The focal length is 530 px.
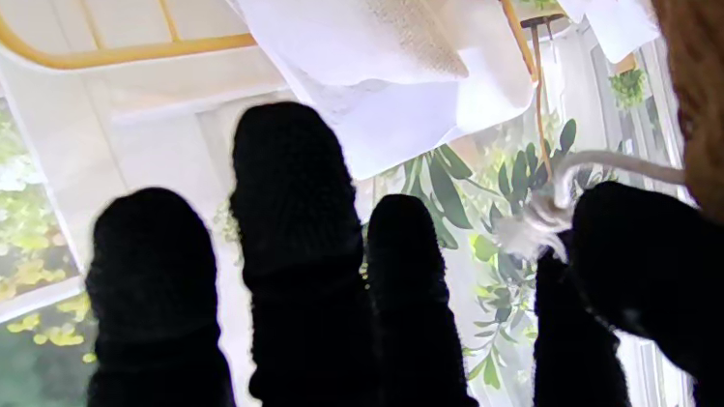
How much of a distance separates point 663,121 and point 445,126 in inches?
18.93

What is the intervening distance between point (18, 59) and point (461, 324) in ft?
1.542

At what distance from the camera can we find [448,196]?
22.67 inches

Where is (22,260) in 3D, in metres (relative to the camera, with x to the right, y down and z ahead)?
(-0.220, 0.038, 0.365)

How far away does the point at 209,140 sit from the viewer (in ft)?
1.402

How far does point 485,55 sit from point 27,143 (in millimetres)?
425

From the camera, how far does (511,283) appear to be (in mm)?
639

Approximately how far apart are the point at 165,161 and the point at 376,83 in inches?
7.84

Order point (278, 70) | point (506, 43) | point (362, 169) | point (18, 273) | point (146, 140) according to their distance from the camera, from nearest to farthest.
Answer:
point (18, 273), point (146, 140), point (278, 70), point (362, 169), point (506, 43)

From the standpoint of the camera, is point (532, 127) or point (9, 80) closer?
point (9, 80)

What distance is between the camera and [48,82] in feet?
1.233

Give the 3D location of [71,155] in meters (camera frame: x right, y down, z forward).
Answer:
(-0.197, -0.033, 0.380)

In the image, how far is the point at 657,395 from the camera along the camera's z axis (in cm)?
77.1

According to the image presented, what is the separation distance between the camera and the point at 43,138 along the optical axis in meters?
0.373

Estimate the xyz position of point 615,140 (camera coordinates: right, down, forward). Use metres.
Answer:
(0.367, -0.091, 0.736)

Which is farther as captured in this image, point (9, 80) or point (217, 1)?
point (217, 1)

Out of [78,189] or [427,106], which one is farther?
[427,106]

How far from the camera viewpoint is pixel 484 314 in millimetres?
615

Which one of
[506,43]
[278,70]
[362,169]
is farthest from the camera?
[506,43]

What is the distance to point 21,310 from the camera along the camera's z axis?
36.4cm

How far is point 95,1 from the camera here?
390mm

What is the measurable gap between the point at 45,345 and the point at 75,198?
0.100m

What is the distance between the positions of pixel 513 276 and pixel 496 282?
0.104ft
